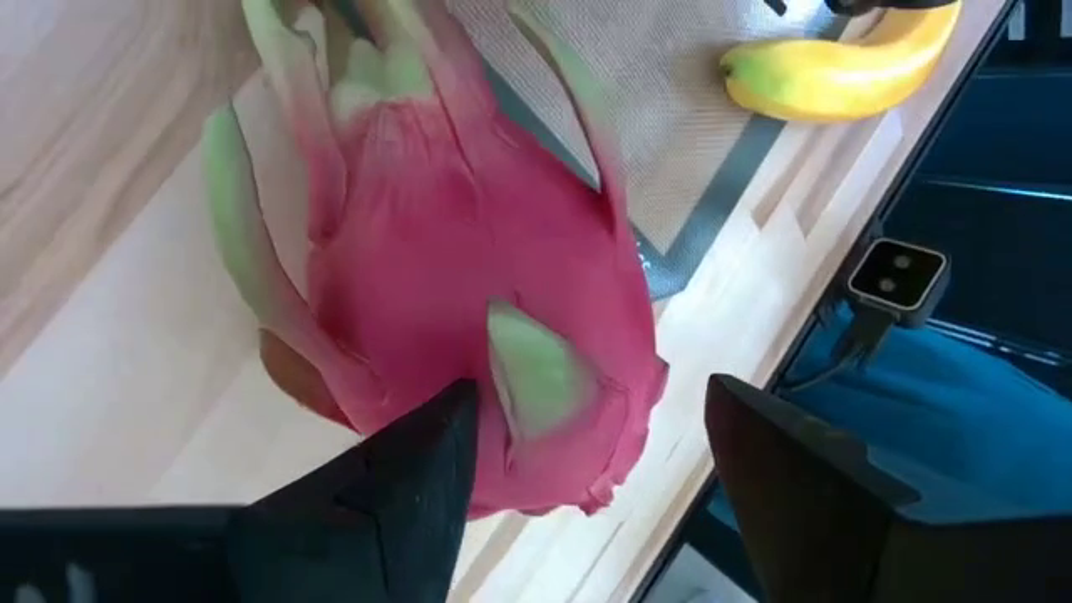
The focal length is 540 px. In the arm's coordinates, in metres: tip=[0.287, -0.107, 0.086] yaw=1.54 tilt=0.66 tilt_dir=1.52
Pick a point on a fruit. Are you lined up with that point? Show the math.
Fruit: pixel (469, 302)
Where the gripper would land, going straight down: (550, 377)
Offset right in the image ≈ -0.012 m
Offset up in the image ≈ 0.017 m
Image right, in the arm's axes = (cos(yaw), sin(yaw)) = (cos(1.54), sin(1.54)) = (0.031, 1.000)
Image up, in the arm's axes = (-sin(yaw), cos(yaw)) = (-1.000, 0.031)
Move = offset right × image right + offset up × image up = -0.012 × (0.031, 1.000) + 0.017 × (-1.000, 0.031) = (-0.017, -0.011) m
Target = tip + move = (0.287, -0.107) + (-0.017, -0.011) = (0.270, -0.118) m
Length of the move = √((-0.017)² + (-0.011)²) = 0.02025 m
Lined up (within 0.02 m)? 0.02025 ≥ 0.02, so no
